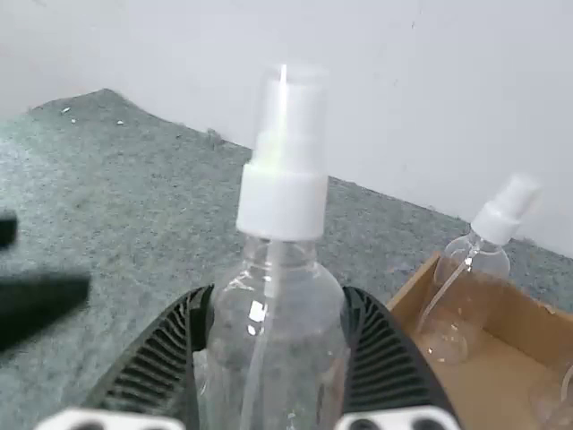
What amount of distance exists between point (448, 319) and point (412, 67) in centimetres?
31.6

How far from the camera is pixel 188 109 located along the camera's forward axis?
703 millimetres

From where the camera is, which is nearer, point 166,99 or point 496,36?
point 496,36

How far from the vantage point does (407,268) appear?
0.477 meters

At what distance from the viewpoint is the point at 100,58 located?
0.737 metres

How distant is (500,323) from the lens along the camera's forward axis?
0.395m

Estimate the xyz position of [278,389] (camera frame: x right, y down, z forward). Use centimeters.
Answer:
(-0.4, 4.9, 11.5)

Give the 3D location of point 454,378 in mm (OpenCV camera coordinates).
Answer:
(148, 150, 373)

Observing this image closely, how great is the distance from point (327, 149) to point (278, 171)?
0.525 metres

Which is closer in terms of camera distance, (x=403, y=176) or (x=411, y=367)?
(x=411, y=367)

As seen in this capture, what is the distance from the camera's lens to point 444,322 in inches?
14.69

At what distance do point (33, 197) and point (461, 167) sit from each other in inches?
21.42

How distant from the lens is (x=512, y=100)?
0.478 metres

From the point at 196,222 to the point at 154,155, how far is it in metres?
0.151

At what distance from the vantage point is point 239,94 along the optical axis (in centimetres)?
65.3

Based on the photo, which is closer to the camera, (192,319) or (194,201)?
(192,319)

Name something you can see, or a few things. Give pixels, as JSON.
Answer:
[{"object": "clear bottle", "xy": [273, 344]}]

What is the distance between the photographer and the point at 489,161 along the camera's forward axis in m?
0.525
